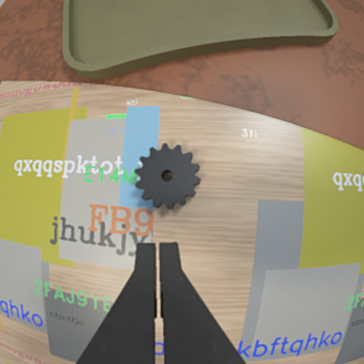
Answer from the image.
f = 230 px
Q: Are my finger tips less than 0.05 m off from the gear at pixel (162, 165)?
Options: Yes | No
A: No
